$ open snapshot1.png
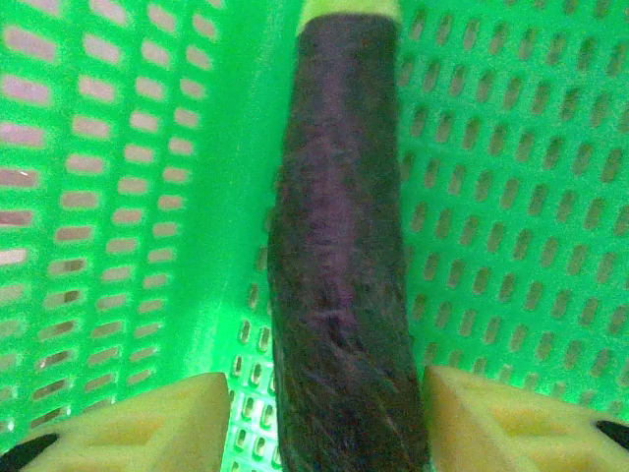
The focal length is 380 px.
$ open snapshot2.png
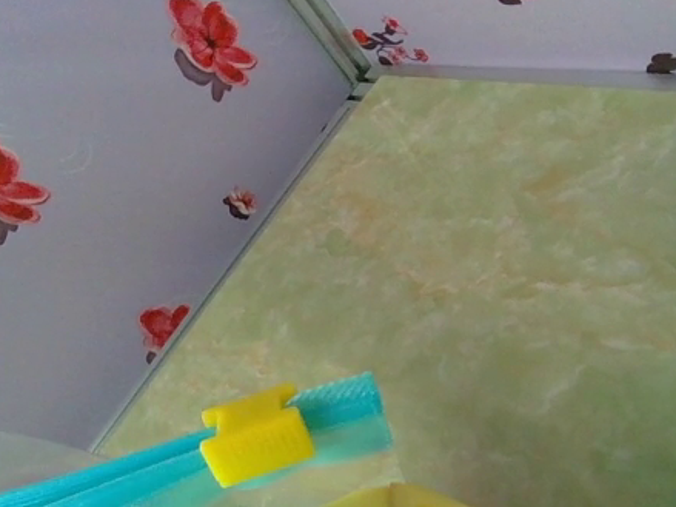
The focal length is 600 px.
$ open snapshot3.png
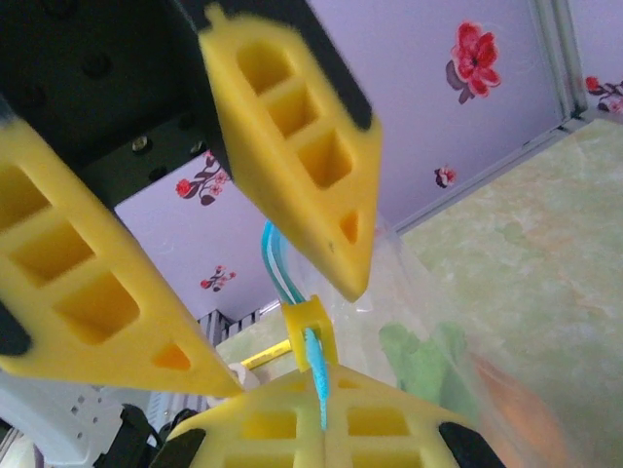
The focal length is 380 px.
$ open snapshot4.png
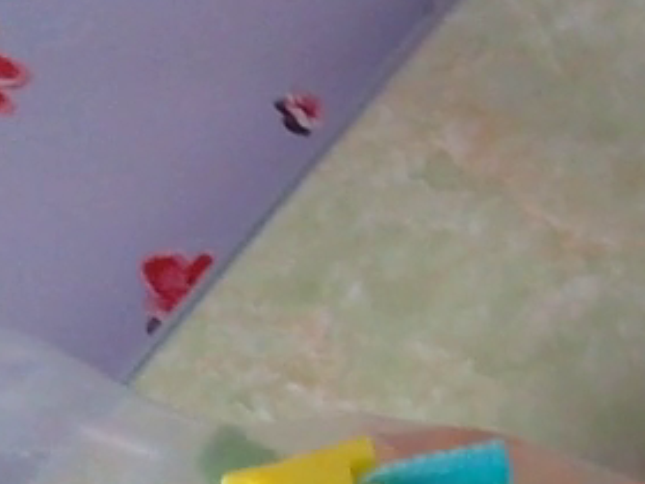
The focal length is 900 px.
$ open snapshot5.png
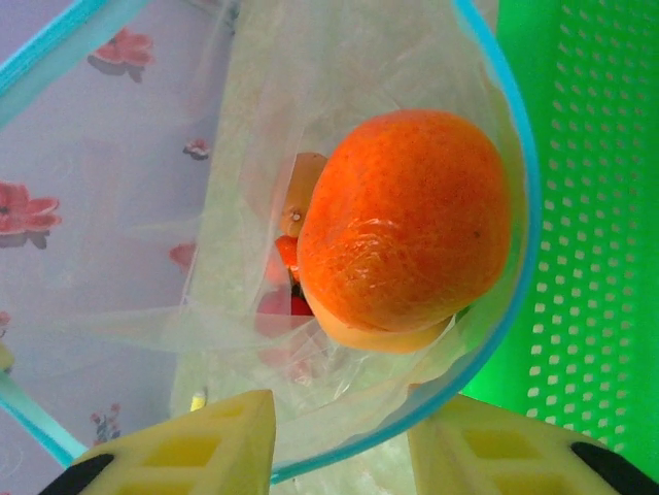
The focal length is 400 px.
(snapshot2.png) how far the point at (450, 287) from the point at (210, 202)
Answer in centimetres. 37.3 cm.
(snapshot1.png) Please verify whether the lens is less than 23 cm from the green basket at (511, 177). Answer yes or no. Yes.
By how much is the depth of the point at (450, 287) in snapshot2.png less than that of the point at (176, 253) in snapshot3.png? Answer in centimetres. 21.2 cm.
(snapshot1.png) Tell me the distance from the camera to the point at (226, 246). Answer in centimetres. 11.7 cm.
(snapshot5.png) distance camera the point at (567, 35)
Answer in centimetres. 14.7 cm.
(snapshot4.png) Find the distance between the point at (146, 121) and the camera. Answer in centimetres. 71.6 cm.
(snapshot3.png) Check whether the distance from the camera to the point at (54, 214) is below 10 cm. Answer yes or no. Yes.
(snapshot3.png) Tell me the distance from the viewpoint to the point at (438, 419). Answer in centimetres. 6.4 cm.
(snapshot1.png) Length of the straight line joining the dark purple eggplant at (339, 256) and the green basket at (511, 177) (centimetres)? 5.3 cm.
